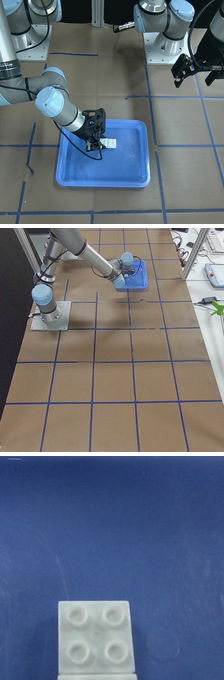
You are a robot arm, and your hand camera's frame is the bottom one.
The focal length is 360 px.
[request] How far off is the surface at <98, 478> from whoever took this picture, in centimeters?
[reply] ~21.9 centimeters
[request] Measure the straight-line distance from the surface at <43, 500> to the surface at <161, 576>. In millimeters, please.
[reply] ~79 millimeters
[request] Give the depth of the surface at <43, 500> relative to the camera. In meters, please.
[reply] ~0.207 meters
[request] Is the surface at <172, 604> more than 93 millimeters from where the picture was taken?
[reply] yep
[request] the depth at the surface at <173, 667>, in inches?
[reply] ~6.9 inches
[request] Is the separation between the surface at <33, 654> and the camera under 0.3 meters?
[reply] yep
